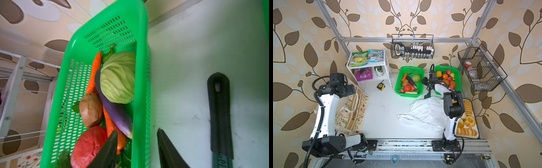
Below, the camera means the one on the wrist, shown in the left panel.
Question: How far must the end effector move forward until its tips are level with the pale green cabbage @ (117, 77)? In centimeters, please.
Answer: 7.5 centimeters more.

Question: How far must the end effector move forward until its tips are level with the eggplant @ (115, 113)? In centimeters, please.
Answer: 6.9 centimeters more.

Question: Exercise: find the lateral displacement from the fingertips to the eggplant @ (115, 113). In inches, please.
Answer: 1.6 inches to the left, more or less.

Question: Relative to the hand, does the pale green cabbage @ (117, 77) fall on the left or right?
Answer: My answer: left.

